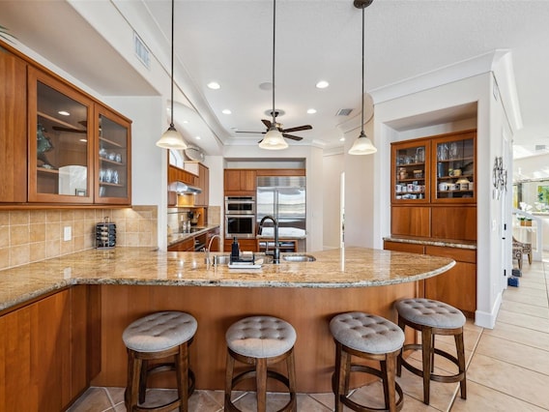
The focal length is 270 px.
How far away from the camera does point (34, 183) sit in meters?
1.55

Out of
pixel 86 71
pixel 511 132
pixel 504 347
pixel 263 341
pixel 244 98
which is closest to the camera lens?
pixel 263 341

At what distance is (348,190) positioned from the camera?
476 cm

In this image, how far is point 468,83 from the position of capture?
3.14 m

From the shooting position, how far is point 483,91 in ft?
9.99

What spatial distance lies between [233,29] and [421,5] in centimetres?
157

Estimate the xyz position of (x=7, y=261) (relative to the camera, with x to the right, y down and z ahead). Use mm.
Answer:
(-1774, 369, 1683)

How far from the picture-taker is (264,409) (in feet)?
4.61

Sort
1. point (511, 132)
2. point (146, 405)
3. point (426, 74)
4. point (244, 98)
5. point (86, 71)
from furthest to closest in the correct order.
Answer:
point (511, 132) > point (244, 98) > point (426, 74) > point (86, 71) > point (146, 405)

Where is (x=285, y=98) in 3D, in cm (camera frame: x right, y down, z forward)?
(16, -160, 398)

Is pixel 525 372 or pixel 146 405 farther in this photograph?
pixel 525 372

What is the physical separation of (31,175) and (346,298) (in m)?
2.15

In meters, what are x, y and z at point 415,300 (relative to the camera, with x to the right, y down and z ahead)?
(1.05, 0.71, 2.07)

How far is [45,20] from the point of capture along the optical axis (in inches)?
61.8

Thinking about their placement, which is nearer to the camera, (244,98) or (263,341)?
(263,341)

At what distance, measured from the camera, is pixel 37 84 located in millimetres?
1564

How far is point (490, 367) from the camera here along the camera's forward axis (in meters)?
2.31

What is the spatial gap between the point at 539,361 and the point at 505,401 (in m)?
0.87

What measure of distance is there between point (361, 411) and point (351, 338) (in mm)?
440

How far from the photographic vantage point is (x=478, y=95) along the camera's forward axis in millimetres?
3078

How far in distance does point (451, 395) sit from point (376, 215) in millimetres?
2229

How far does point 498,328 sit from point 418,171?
2011mm

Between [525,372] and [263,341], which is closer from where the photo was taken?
[263,341]
